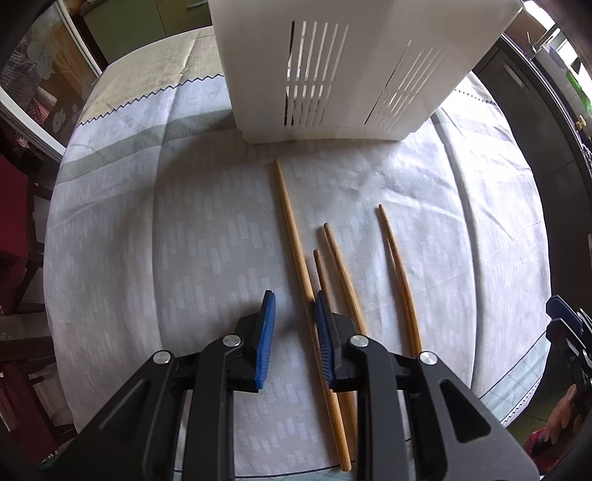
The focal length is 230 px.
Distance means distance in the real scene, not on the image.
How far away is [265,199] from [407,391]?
12.9 centimetres

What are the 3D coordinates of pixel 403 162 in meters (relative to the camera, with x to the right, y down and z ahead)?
(0.085, -0.063, 0.155)

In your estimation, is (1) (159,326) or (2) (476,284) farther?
(2) (476,284)

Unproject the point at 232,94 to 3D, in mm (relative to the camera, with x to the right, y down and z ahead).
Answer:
(-32, -77, 97)

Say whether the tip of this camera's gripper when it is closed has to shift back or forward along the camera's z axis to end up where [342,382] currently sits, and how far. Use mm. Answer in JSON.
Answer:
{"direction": "back", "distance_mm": 65}

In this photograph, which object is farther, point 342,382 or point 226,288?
point 226,288

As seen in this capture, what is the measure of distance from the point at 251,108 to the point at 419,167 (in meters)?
0.133

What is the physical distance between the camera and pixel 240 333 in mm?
85

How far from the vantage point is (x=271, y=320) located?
106mm

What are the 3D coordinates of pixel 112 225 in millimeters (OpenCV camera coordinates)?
(-137, -13, 131)

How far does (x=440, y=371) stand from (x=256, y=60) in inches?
5.55

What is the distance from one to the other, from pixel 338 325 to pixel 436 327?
0.329 feet

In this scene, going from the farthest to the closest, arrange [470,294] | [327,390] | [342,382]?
[470,294] → [327,390] → [342,382]

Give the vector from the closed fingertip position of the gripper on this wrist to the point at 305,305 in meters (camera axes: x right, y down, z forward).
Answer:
(0.007, 0.003, 0.002)

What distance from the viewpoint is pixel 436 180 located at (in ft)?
0.510

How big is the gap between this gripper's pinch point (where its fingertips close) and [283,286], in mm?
11

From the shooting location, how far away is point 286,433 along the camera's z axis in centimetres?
11.5

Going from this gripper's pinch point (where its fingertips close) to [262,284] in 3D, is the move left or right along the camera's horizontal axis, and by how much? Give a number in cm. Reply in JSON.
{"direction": "left", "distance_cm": 1.8}

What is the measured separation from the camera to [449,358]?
0.131 metres

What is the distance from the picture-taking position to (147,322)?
12.2cm

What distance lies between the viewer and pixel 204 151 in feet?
0.478

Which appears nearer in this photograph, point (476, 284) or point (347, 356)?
point (347, 356)

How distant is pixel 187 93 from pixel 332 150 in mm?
142

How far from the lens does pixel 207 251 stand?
0.439 feet

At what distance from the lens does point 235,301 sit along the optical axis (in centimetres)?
13.0

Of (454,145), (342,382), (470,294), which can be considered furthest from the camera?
(454,145)

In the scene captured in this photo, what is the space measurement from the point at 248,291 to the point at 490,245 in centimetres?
20.7
